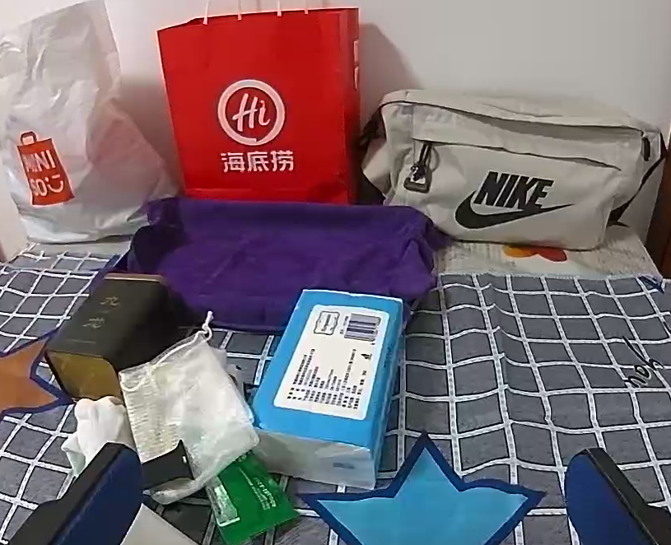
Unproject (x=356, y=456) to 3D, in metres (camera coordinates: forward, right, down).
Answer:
(0.317, 0.013, 0.120)

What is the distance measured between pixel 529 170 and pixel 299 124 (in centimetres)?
27.9

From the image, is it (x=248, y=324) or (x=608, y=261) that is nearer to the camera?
(x=248, y=324)

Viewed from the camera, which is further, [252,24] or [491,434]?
[252,24]

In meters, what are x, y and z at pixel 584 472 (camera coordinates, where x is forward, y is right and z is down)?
(0.093, 0.053, 0.042)

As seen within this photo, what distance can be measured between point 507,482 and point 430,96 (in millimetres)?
437

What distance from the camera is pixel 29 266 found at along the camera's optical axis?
2.012 feet

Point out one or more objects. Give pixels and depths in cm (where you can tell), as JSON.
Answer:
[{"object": "green sachet", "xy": [249, 498], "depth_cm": 30.6}, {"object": "white mesh pouch", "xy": [188, 400]}, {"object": "checked cloth", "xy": [574, 370], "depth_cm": 41.6}, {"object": "white sock", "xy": [97, 422], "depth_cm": 32.4}, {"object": "blue star", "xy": [421, 534], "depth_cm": 30.0}, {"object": "dark tin", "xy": [114, 333], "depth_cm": 40.0}]

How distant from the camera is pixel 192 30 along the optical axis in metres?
0.547

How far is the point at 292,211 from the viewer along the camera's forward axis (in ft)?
2.108

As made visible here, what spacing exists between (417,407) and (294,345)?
113 mm

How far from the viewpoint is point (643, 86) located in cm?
60.8

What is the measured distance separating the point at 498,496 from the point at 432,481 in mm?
50

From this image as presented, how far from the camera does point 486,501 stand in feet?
1.018

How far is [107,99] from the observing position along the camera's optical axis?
1.868 feet

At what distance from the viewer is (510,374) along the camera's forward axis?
413mm

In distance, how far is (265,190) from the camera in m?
0.648

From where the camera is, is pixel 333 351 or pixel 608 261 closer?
pixel 333 351
